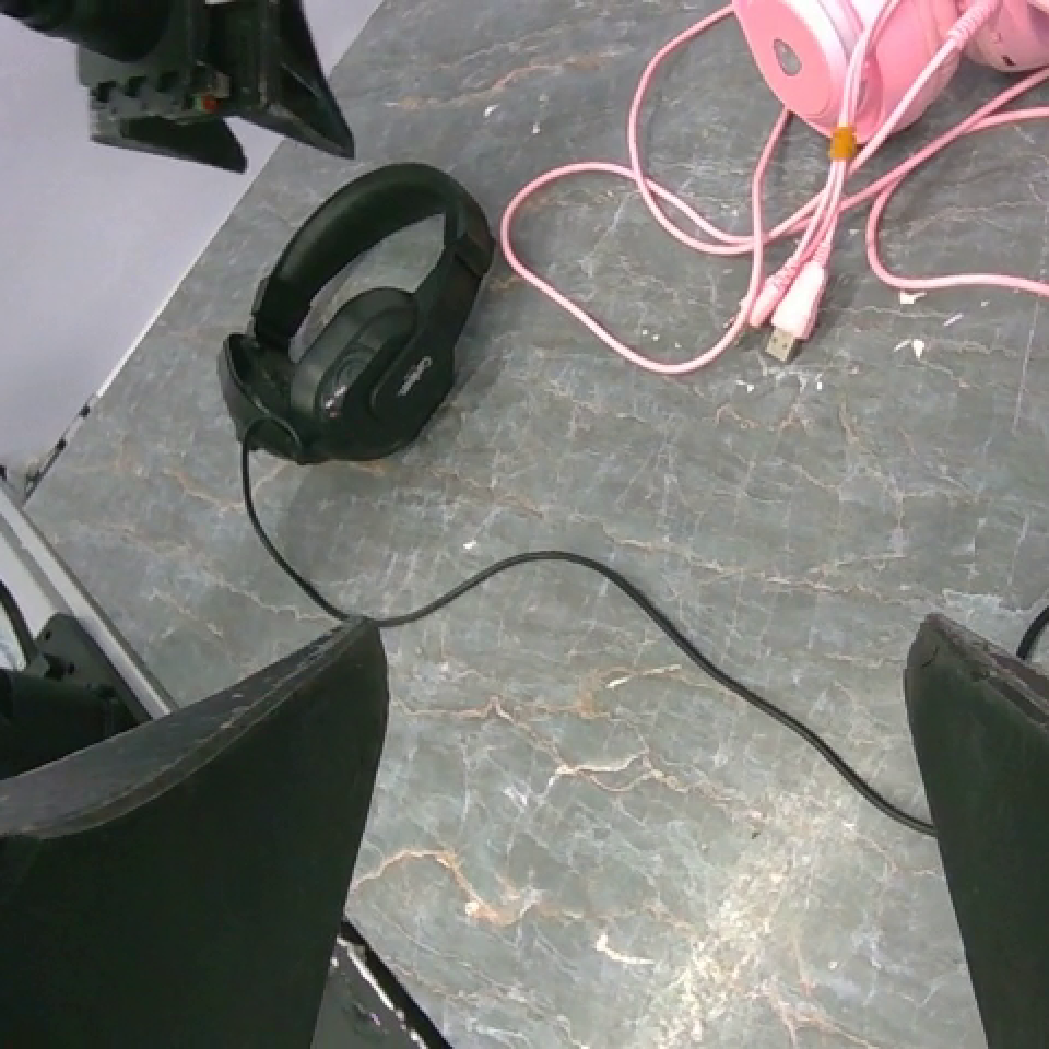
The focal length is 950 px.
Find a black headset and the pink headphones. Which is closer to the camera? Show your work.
Black headset: pixel (342, 403), depth ≈ 45.0 cm
Pink headphones: pixel (1004, 49), depth ≈ 36.4 cm
Comparison: 36.4 < 45.0
Answer: pink headphones
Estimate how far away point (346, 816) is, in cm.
12.8
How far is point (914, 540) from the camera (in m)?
0.35
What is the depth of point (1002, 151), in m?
0.40
